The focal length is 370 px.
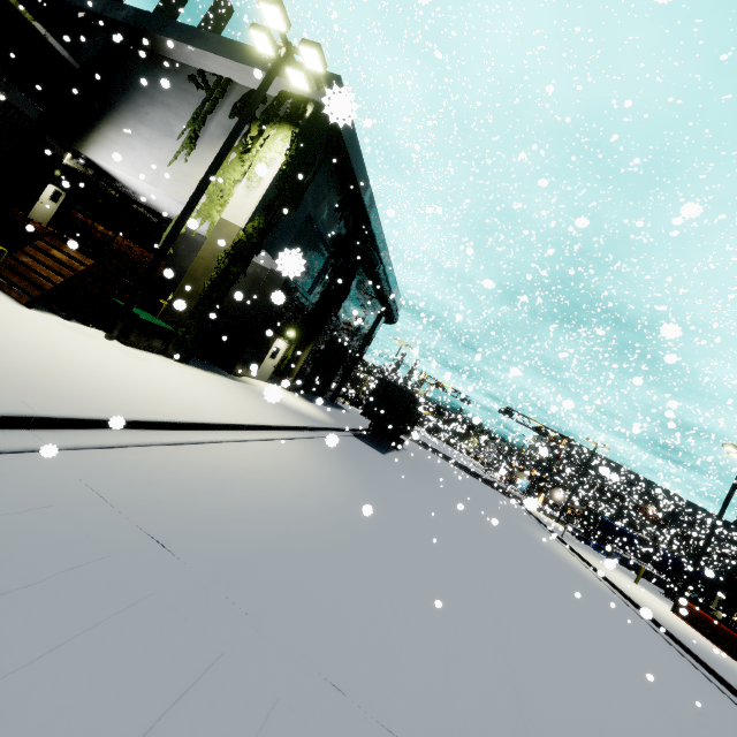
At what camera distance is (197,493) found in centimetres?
538

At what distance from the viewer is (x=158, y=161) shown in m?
13.9

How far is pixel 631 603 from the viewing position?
16.6m

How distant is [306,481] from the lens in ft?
28.2

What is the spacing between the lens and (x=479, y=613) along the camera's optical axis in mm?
6758

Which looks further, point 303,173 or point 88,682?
point 303,173

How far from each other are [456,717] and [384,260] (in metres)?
22.2

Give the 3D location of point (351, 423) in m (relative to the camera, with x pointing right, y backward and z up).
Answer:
(-1.08, -23.84, -3.54)

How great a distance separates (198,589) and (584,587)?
16479 mm

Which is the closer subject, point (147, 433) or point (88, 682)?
point (88, 682)

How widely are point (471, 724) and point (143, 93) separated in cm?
2073

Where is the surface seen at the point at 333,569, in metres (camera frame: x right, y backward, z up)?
(-0.51, -5.40, -2.94)

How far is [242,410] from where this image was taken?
10688 mm

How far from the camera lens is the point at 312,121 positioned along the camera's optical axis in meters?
12.5

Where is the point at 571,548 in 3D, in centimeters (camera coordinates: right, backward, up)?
(1331, -2412, -1180)

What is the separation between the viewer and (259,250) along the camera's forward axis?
526 inches

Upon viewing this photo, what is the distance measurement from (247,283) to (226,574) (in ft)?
48.6

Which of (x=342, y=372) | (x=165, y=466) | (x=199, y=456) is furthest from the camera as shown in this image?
(x=342, y=372)

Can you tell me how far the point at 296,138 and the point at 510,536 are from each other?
726 inches

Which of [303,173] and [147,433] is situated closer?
[147,433]

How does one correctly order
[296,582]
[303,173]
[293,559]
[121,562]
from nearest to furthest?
[121,562] → [296,582] → [293,559] → [303,173]

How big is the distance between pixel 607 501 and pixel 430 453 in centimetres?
5698

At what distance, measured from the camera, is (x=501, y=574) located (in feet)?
33.1
